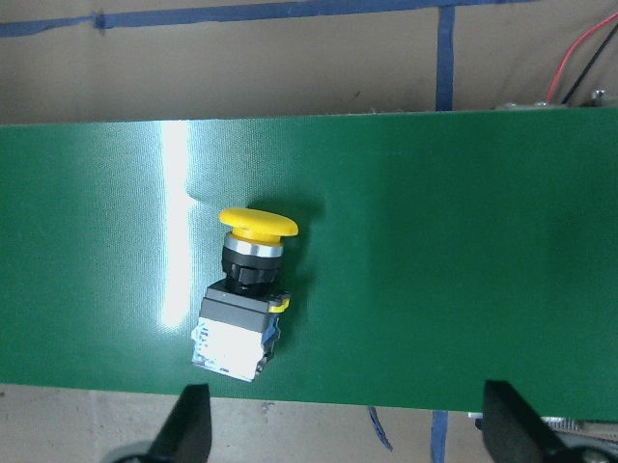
Q1. Could you estimate how far the surface at (328, 35) is from the camera in mm? Use a full sentence.
A1. Looking through the camera, the surface at (328, 35) is about 293 mm away.

Q2. Say the depth of the surface at (287, 121). In mm, please. Use a full sentence.
A2. The distance between the lens and the surface at (287, 121) is 229 mm.

Q3. depth of the surface at (512, 178)
In mm, please. Use a full sentence.
A3. The distance between the lens and the surface at (512, 178) is 216 mm.

Q4. How far is the surface at (562, 144) from me, looking through this camera in mm? Use a full sentence.
A4. Looking through the camera, the surface at (562, 144) is about 211 mm away.

Q5. How far from the camera would you say the surface at (164, 180) is in mm? Use a full sentence.
A5. Measured from the camera, the surface at (164, 180) is 242 mm away.

Q6. Please tell me the depth of the surface at (325, 265) as seen from the camera. In mm, please. Use a full sentence.
A6. In camera coordinates, the surface at (325, 265) has a depth of 234 mm.

Q7. What's the z-distance of the surface at (590, 369) from the camera in mm? Use a full sentence.
A7. From the look of it, the surface at (590, 369) is 217 mm from the camera.

